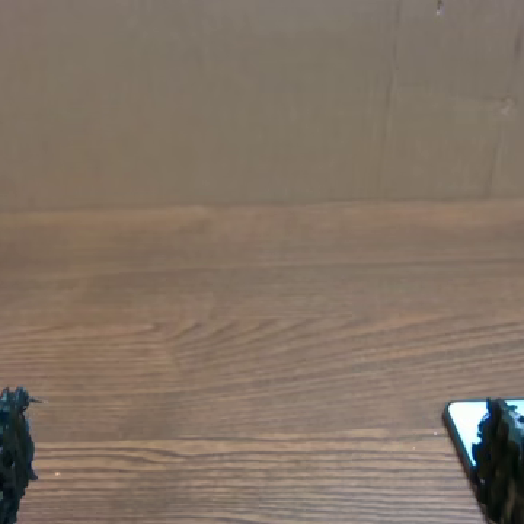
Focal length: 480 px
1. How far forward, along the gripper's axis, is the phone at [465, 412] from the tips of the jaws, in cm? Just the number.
16.2
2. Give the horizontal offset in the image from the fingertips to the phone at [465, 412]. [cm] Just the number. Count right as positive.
13.3
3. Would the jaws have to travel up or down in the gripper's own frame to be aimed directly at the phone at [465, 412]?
down
